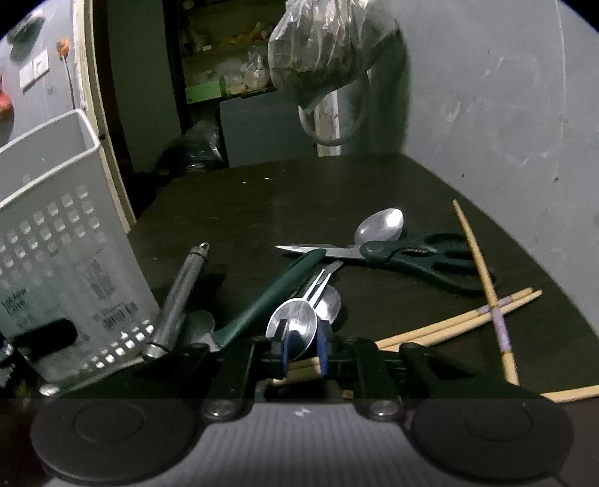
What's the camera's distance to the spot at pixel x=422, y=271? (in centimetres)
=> approximately 20.4cm
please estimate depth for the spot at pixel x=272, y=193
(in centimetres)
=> approximately 38.2cm
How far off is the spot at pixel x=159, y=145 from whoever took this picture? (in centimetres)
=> approximately 168.1cm
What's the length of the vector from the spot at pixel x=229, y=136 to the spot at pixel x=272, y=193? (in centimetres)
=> approximately 82.6cm
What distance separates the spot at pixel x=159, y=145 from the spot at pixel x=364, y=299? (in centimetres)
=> approximately 202.0cm
